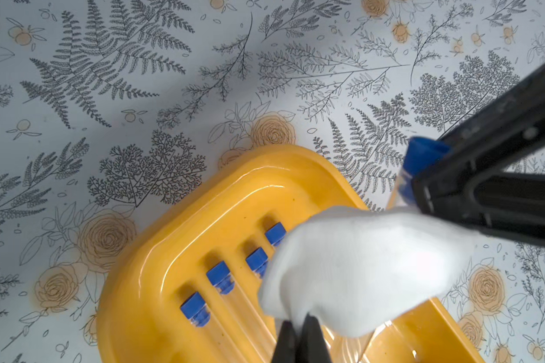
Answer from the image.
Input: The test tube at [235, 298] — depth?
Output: Maybe 8.6 in.
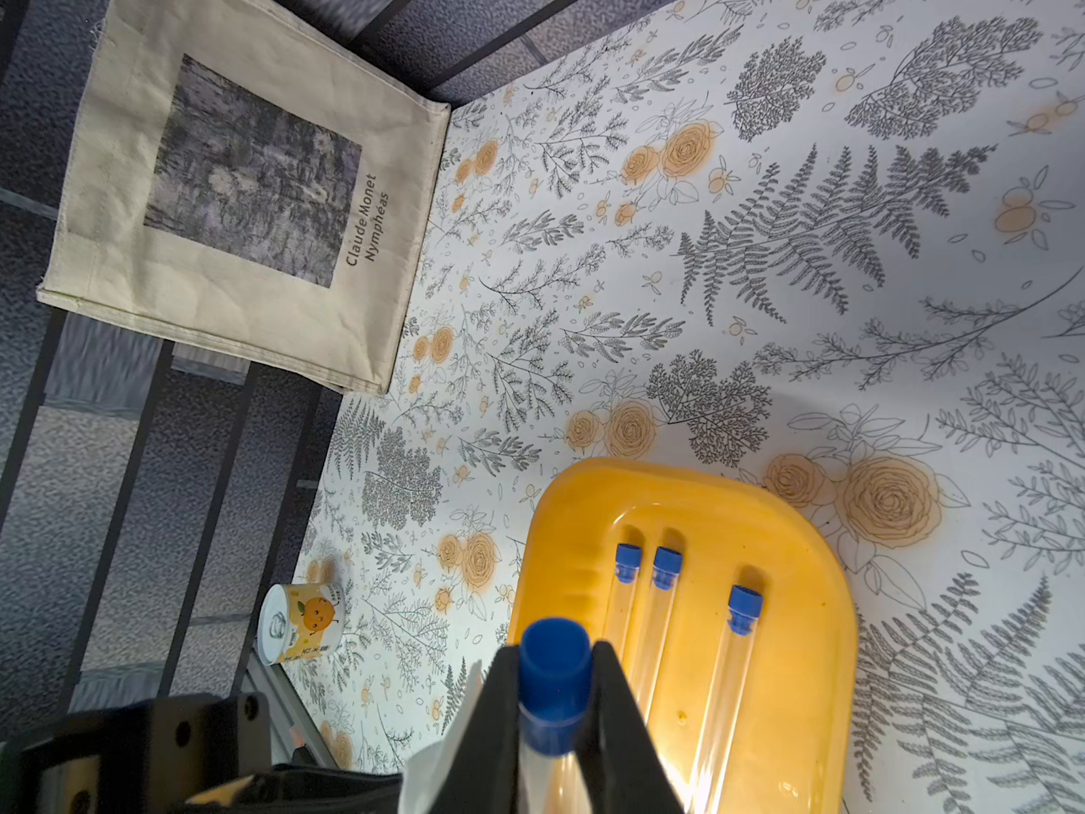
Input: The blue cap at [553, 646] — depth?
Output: Maybe 3.4 in.
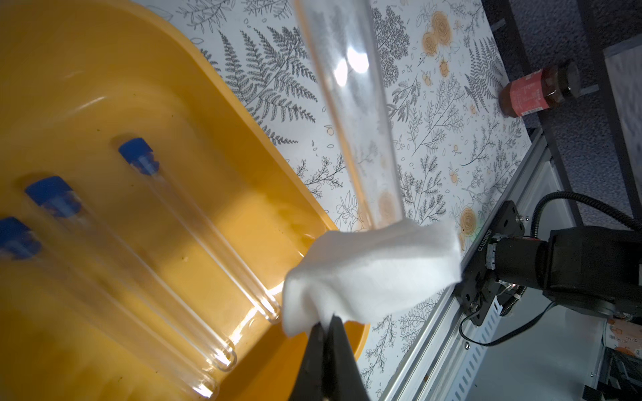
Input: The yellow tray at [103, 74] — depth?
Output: Maybe 5.2 in.
